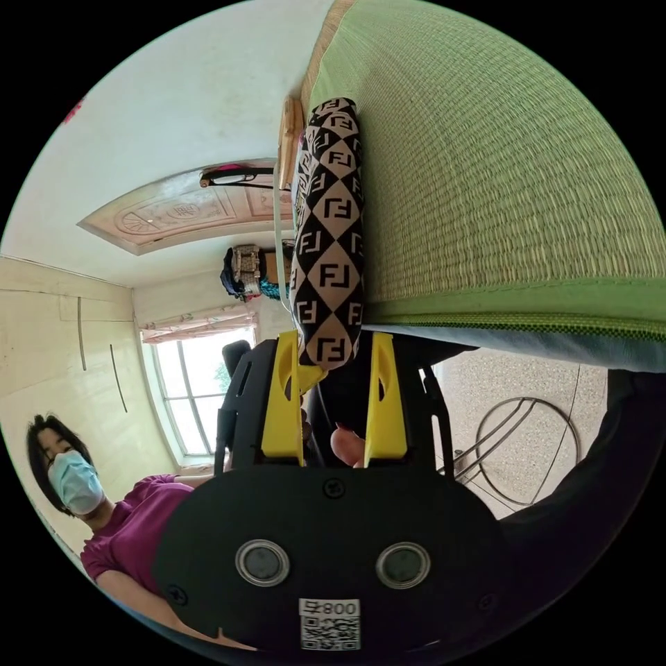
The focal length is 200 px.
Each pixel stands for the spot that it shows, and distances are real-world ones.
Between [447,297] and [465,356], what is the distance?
0.818 metres

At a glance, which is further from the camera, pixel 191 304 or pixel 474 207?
pixel 191 304

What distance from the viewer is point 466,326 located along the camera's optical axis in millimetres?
121

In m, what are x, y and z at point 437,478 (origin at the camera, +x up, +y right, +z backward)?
(-0.041, 0.030, -0.046)

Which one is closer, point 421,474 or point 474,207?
point 421,474

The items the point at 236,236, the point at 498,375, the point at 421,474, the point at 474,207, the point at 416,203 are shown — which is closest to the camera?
the point at 421,474

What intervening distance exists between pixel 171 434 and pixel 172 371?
4.604 ft

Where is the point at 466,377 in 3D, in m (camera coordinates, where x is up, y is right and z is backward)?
(-0.171, 0.587, -0.772)

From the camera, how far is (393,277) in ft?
0.640

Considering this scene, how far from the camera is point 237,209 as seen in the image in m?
1.528

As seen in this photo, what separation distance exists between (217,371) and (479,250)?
3914 millimetres

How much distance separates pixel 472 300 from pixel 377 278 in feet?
0.430

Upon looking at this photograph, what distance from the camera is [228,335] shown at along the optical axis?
3.139 metres

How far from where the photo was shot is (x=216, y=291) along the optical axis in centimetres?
280.6

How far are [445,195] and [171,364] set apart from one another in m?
4.308

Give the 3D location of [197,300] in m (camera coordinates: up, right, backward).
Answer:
(0.650, -2.316, -2.726)

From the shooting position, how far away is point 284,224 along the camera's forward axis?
1991 millimetres

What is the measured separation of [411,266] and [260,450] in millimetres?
178

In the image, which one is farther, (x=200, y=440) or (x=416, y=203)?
(x=200, y=440)

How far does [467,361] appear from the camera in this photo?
2.499 ft

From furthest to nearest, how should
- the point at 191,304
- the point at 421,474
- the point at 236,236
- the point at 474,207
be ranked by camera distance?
1. the point at 191,304
2. the point at 236,236
3. the point at 474,207
4. the point at 421,474

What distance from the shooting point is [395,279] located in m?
0.193

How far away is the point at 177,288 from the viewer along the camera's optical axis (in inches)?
101.22
